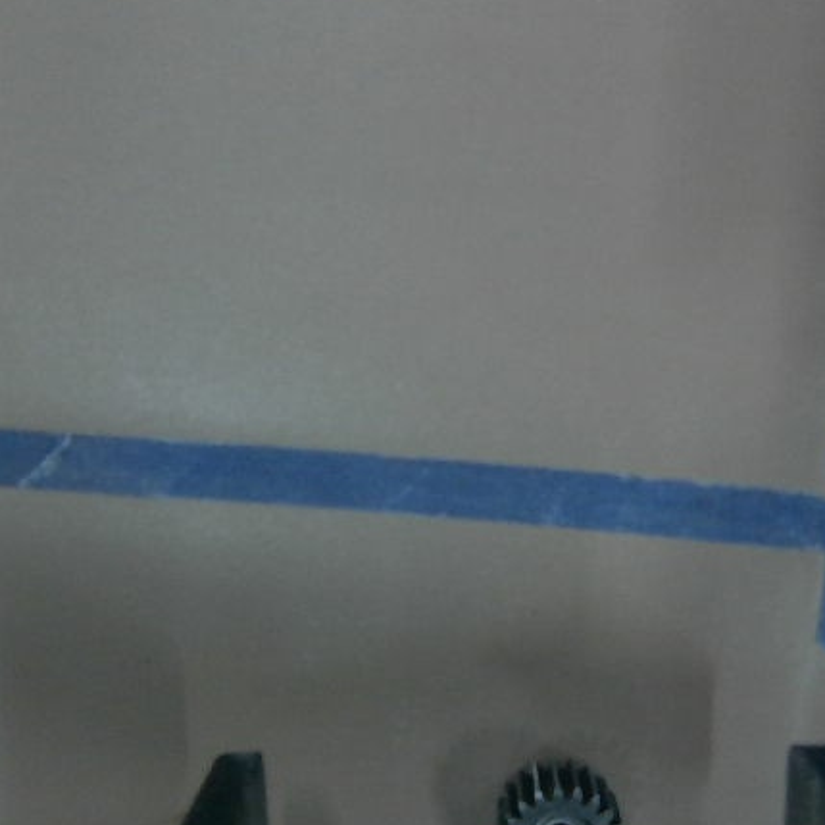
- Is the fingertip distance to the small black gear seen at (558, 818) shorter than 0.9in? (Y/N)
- Y
